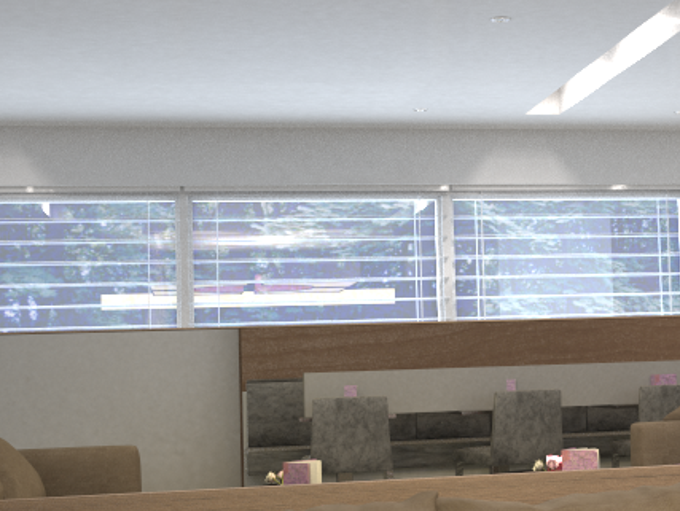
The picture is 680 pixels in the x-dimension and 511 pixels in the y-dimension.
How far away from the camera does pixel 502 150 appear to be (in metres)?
9.60

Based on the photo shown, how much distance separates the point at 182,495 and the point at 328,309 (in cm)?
673

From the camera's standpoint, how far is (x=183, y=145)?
30.8ft

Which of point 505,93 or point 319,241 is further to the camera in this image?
point 319,241

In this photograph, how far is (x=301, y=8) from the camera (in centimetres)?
631

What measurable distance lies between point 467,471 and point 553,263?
6963 millimetres

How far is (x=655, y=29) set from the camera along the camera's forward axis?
23.4 feet

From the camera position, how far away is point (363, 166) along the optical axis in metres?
9.50

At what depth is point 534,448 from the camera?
292 cm

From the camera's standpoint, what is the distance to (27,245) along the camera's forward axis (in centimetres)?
939

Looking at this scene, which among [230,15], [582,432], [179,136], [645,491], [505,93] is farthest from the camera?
[179,136]

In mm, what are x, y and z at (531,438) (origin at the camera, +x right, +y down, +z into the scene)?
(399, 384, 2923)

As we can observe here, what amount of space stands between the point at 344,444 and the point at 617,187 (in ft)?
23.4

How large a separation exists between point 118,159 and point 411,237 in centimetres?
199

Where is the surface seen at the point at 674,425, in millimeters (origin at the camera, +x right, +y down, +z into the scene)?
(714, 366, 2955)

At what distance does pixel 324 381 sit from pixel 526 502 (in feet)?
1.61

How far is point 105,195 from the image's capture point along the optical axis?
940cm

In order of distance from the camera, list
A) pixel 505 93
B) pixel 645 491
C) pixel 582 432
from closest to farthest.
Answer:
pixel 645 491 → pixel 582 432 → pixel 505 93

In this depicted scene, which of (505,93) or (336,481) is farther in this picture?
(505,93)

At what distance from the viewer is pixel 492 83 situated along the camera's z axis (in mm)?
8018

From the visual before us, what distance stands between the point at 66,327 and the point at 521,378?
6.80 meters

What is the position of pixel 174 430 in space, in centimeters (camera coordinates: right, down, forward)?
(-32, 35, 285)

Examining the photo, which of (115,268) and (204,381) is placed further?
(115,268)
